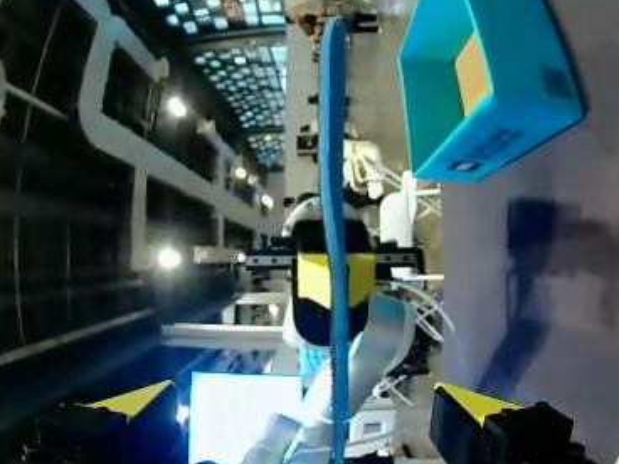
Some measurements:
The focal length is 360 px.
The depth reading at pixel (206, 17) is 19.5ft.
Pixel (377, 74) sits 15.6ft from the camera.
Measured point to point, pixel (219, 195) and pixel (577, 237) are 24.3ft apart.
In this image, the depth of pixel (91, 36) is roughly 13.7ft.
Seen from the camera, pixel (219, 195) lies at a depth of 24.2ft.
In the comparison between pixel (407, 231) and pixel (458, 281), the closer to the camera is pixel (458, 281).
